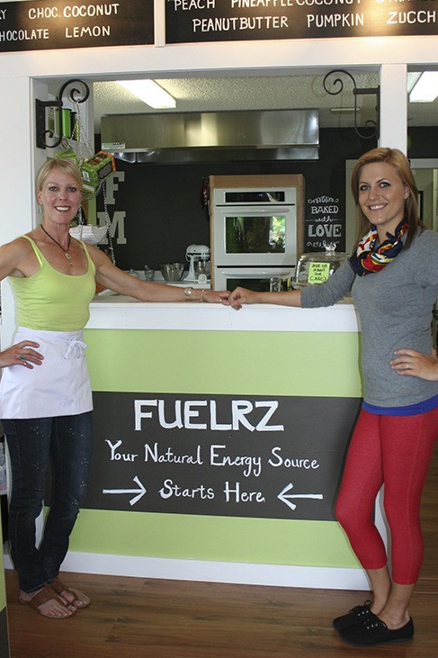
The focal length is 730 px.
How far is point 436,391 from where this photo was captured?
92.0 inches

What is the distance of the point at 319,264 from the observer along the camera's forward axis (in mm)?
3046

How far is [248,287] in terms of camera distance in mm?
6390

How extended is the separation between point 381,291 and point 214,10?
143cm

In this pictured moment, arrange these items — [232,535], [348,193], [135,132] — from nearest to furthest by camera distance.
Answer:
[232,535]
[135,132]
[348,193]

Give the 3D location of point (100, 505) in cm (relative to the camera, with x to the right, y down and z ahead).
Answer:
(-50, 74, 308)

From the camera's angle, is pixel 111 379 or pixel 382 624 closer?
pixel 382 624

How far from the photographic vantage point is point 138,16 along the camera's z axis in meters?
2.98

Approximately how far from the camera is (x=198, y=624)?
2.69 m

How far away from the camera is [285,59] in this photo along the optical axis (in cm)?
292

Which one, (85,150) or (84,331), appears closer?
(84,331)

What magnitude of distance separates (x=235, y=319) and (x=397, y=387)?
2.67 feet

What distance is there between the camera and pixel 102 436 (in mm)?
3061

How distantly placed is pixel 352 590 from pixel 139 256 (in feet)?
18.6

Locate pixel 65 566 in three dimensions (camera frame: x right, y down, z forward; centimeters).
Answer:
(-65, 101, 312)

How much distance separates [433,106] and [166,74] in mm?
4593

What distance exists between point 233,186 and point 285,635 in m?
4.38

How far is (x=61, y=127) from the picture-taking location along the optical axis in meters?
3.27

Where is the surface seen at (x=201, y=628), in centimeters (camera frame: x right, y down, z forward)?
(-6, 108, 266)

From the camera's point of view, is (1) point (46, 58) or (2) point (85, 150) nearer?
(1) point (46, 58)

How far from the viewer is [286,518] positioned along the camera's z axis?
296 cm

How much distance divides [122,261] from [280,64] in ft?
17.9

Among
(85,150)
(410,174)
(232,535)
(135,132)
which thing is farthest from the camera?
(135,132)
